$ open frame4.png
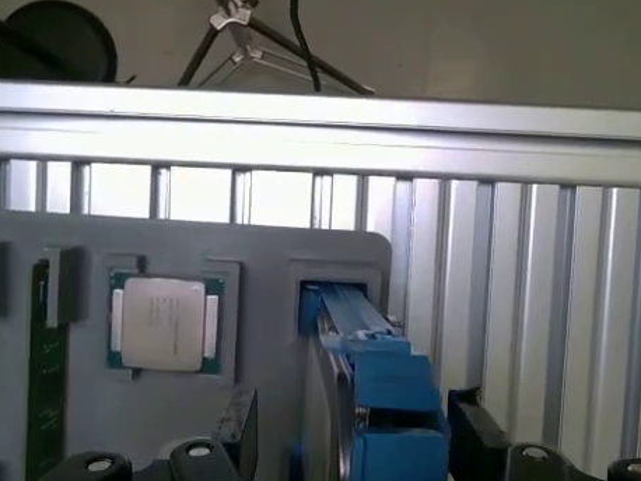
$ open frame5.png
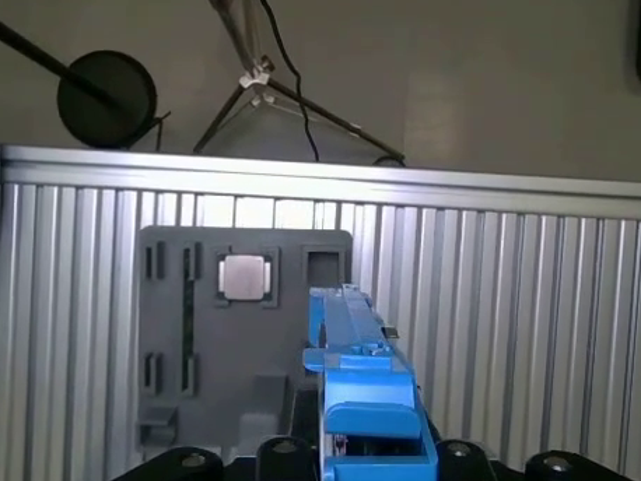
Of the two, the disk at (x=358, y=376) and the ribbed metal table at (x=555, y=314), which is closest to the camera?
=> The disk.
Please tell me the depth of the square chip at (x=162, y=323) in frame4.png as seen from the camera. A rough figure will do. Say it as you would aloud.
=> Two hundred forty-six millimetres.
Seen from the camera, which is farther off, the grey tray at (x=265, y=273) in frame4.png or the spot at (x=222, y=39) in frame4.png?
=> The spot at (x=222, y=39) in frame4.png.
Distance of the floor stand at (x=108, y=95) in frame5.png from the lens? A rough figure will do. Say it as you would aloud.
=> One thousand two hundred eighty-one millimetres.
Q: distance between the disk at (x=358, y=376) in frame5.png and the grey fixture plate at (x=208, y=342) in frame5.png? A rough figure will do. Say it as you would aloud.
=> Four hundred forty-four millimetres.
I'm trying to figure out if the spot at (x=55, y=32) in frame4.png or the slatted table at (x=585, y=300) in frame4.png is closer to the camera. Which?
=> The slatted table at (x=585, y=300) in frame4.png.
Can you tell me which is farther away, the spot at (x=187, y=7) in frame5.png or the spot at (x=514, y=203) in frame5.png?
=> The spot at (x=187, y=7) in frame5.png.
